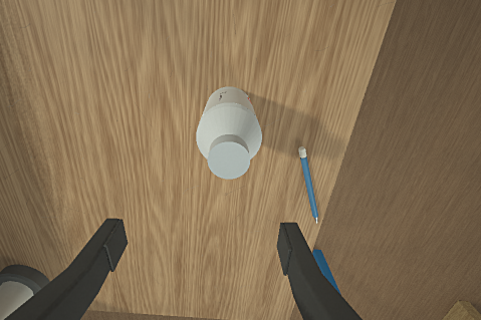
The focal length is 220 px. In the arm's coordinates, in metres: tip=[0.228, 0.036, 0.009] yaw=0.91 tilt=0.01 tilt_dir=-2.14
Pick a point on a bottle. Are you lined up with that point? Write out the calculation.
Bottle: at (228, 132)
Spot straight below the gripper: (211, 169)
Gap right in the picture ≈ 0.011 m
Gap up in the picture ≈ 0.021 m
Picture right, in the arm's axes = (cos(yaw), sin(yaw)) = (cos(0.91), sin(0.91)) = (0.614, 0.790)
Picture up, in the arm's axes = (-sin(yaw), cos(yaw)) = (-0.790, 0.614)
Move = gap right × picture right + gap up × picture up = 0.011 × (0.614, 0.790) + 0.021 × (-0.790, 0.614) = (-0.010, 0.022) m
Goal = tip + move = (0.228, 0.036) + (-0.010, 0.022) = (0.218, 0.058) m
Length of the move = √((-0.010)² + 0.022²) = 0.024 m
Lined up (within 0.02 m)? 0.024 ≥ 0.02, so no
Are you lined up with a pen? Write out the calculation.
Pen: at (308, 182)
Spot straight below the gripper: (211, 169)
Gap right in the picture ≈ 0.125 m
Gap up in the picture ≈ -0.090 m
Picture right, in the arm's axes = (cos(yaw), sin(yaw)) = (cos(0.91), sin(0.91)) = (0.614, 0.790)
Picture up, in the arm's axes = (-sin(yaw), cos(yaw)) = (-0.790, 0.614)
Move = gap right × picture right + gap up × picture up = 0.125 × (0.614, 0.790) + (-0.090) × (-0.790, 0.614) = (0.148, 0.043) m
Goal = tip + move = (0.228, 0.036) + (0.148, 0.043) = (0.376, 0.079) m
Length of the move = √(0.148² + 0.043²) = 0.154 m
Lined up (within 0.02 m)? 0.154 ≥ 0.02, so no
